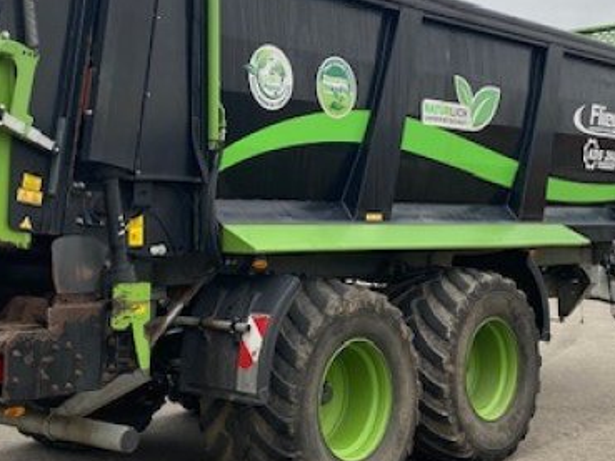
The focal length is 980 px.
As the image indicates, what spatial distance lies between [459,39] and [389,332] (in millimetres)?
2389

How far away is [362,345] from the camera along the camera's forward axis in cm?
590

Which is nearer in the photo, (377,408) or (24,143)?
(24,143)

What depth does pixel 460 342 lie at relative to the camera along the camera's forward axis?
21.5 ft

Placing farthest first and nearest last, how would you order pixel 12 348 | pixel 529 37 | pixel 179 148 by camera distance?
pixel 529 37 → pixel 179 148 → pixel 12 348

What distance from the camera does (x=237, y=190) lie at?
5.63 metres

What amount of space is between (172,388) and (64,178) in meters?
1.73

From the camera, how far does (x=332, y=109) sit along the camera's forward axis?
6.13 m

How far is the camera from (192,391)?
17.5 ft

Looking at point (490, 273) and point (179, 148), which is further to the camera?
point (490, 273)

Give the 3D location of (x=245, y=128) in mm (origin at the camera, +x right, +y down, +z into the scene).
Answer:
(-354, -583, 5587)

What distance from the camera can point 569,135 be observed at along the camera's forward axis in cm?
853

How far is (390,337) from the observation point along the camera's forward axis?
19.5ft

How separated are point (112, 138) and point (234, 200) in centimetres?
101

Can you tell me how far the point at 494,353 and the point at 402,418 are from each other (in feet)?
4.92

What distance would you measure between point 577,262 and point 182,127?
15.9 ft

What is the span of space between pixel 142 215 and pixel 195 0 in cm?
120

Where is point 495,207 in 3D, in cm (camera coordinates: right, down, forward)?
(145, -19, 776)

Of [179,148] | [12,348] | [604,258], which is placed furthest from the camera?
[604,258]

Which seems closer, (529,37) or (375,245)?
(375,245)

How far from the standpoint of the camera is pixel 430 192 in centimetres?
704

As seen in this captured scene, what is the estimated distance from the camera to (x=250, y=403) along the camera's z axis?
16.8ft

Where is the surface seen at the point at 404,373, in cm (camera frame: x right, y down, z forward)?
(57, 86, 605)
